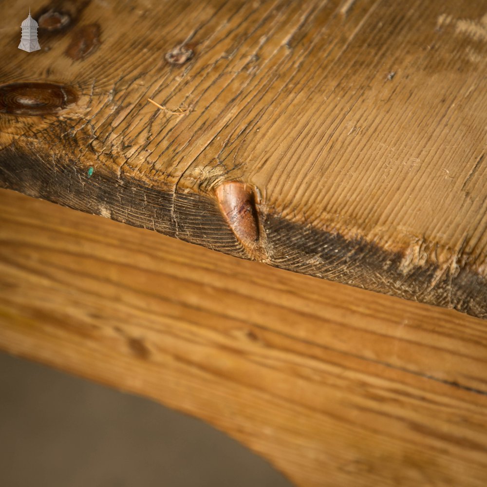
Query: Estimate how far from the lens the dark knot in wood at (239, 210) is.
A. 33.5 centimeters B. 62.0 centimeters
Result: A.
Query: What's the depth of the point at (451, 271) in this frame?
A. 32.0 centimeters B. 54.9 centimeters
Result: A.
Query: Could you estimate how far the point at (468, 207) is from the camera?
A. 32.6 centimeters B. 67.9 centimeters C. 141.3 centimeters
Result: A.
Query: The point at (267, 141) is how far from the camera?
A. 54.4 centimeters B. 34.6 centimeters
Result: B.
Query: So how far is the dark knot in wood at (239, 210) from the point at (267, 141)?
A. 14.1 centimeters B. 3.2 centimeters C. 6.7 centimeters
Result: B.
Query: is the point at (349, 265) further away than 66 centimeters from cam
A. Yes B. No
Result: B.
